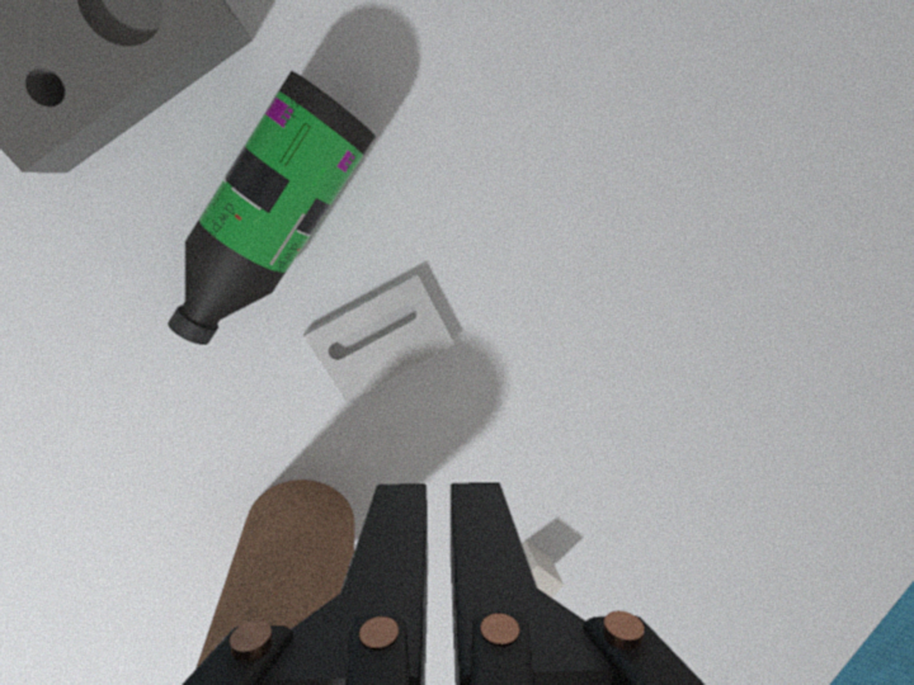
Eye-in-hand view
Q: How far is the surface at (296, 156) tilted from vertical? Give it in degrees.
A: 89
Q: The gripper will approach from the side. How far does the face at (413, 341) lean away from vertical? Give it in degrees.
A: 90
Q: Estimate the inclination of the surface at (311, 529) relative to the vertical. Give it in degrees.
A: 0
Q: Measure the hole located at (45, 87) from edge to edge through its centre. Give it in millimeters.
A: 20
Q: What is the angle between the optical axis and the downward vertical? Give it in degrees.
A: 20
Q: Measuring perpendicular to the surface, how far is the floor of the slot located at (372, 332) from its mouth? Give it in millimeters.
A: 10
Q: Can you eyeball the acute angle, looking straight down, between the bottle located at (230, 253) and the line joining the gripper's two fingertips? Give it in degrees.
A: 54
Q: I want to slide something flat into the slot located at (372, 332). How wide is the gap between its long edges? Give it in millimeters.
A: 15
